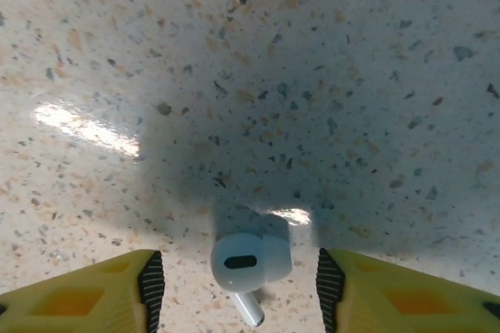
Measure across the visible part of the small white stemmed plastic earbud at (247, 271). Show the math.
Physical size ≈ 1.8 cm
Endpoints: (212, 252), (268, 283)
Size in pixels = √((268 − 212)² + (283 − 252)²) = 64 px
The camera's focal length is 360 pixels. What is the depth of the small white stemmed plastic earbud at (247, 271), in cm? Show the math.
Distance = focal length × physical size / size in pixels = 360 × 1.8 / 64 = 10.1 cm
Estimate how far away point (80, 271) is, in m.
0.076
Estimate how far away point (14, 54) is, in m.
0.089
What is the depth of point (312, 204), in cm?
9.6
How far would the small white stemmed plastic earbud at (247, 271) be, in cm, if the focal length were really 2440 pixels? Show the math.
Distance = focal length × physical size / size in pixels = 2440 × 1.8 / 64 = 68.6 cm
